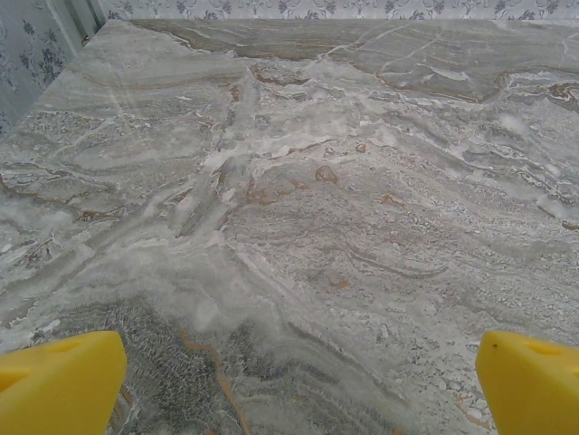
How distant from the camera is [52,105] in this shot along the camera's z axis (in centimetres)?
28.2

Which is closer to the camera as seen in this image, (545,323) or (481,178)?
(545,323)

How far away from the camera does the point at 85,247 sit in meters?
0.19

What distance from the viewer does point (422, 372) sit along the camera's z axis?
0.490ft

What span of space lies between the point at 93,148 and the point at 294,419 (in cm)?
21.9

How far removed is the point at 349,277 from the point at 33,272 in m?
0.17

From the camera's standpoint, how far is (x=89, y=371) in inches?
3.07

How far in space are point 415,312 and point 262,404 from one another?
8.0cm

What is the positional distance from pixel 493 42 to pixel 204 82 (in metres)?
0.26

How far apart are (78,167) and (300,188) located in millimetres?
151

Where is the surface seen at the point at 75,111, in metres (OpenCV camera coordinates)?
(-0.171, -0.083, 0.275)

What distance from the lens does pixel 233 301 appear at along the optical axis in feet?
0.56

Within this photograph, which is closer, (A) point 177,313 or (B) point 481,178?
(A) point 177,313

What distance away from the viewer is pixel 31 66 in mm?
348

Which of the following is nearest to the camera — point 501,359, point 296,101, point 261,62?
point 501,359

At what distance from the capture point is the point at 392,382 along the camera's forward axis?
14.7 cm

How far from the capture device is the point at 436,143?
23.8 cm

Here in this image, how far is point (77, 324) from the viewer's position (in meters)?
0.17

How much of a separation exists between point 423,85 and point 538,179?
115 mm

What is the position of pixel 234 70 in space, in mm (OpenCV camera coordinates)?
(-51, -127, 304)

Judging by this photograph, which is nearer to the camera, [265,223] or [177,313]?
[177,313]

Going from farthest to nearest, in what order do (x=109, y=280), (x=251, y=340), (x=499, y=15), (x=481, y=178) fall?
(x=499, y=15) → (x=481, y=178) → (x=109, y=280) → (x=251, y=340)

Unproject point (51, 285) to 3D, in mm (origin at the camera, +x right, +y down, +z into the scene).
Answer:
(-125, 35, 181)
